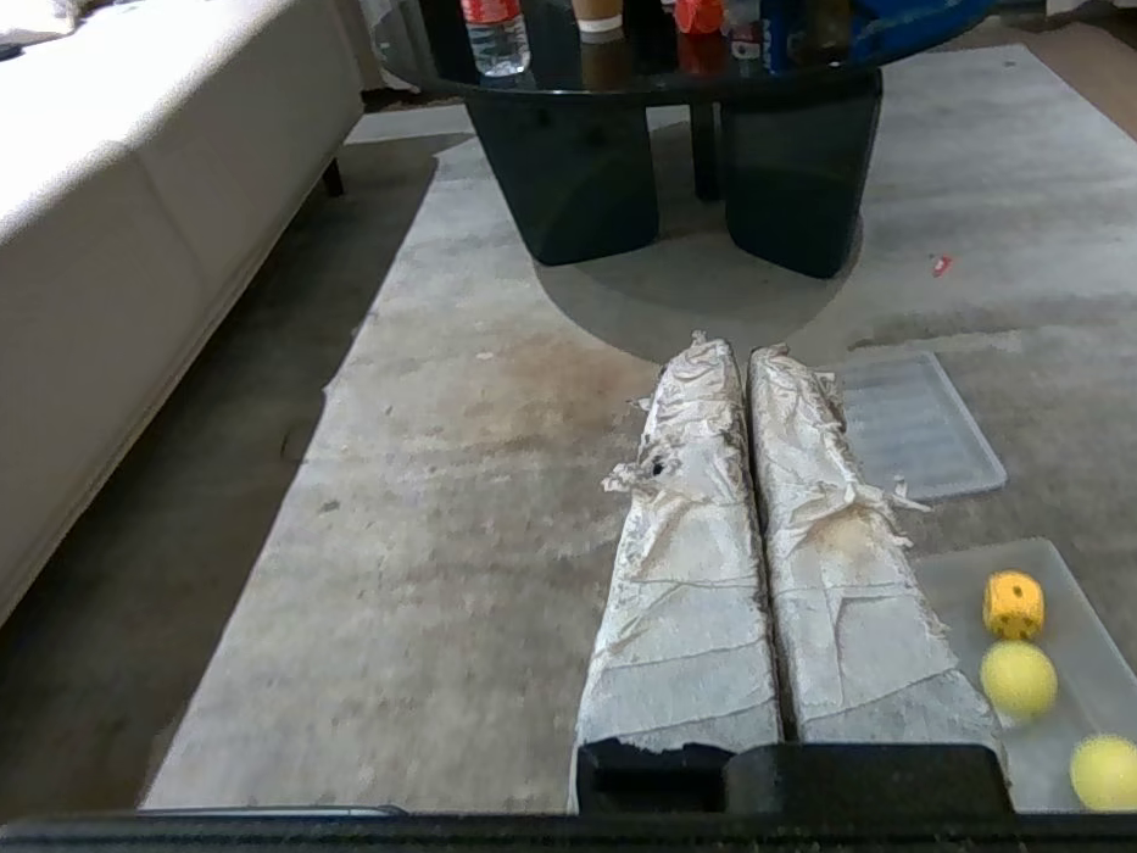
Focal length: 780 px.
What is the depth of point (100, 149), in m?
0.947
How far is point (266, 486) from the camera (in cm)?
108.4
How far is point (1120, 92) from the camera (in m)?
1.874
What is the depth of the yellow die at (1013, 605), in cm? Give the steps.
Physical size ≈ 5.7 cm
Edges: (984, 605), (1043, 605)
Size in pixels = 1043 - 984 = 59 px
Distance from the camera = focal length · physical size / size in pixels = 780 · 5.7 / 59 = 75.4 cm
